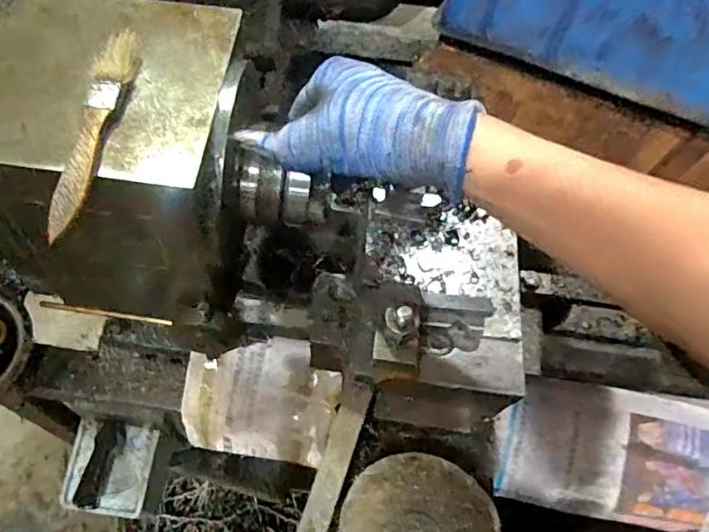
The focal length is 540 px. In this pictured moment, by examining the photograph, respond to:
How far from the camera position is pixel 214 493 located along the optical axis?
1075 mm

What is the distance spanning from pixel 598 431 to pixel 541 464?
6.3cm

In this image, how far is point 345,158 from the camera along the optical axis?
0.295 meters

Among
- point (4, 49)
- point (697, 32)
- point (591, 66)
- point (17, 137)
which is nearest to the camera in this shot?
point (17, 137)

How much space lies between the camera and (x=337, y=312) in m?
0.445

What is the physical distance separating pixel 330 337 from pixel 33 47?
29.3cm

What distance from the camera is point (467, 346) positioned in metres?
0.381

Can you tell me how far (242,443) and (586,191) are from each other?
42.2 cm

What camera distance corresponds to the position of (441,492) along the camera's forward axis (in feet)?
1.167

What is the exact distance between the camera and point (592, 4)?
505 mm

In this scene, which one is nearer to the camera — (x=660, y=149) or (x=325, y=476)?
(x=325, y=476)

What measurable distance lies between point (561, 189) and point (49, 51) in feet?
1.045

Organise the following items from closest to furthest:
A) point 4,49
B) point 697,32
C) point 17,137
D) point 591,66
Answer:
point 17,137 < point 4,49 < point 697,32 < point 591,66

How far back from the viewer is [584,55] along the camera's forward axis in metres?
0.536

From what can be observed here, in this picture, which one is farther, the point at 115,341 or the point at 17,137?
the point at 115,341

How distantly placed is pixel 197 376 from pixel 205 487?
0.690 meters

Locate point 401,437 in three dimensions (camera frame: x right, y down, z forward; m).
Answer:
(0.032, 0.125, 0.391)

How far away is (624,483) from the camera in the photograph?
534 mm

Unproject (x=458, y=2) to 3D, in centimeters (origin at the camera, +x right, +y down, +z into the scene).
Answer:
(9.3, -24.6, 54.2)

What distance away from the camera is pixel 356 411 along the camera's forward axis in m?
0.366

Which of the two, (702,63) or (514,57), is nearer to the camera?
(702,63)

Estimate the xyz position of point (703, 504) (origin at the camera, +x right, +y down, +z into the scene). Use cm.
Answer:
(32.2, 22.6, 54.6)

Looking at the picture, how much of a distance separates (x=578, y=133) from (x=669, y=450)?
31.8 centimetres
